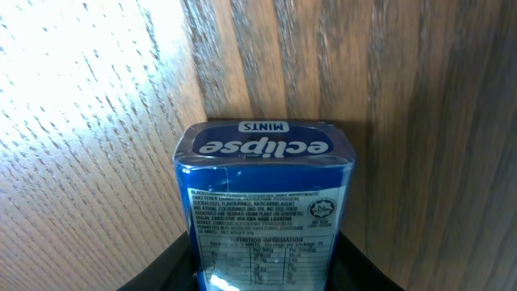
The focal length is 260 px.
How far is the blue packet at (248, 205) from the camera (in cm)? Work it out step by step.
Real span ≈ 3.8 cm
Opposite edges: (182, 205), (343, 205)
Span in the image = 343 - 182 = 161 px
Distance = focal length × real span / span in the image = 260 × 3.8 / 161 = 6.1 cm
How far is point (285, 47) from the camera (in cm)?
6.3
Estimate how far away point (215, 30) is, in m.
0.061
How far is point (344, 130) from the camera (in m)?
0.074
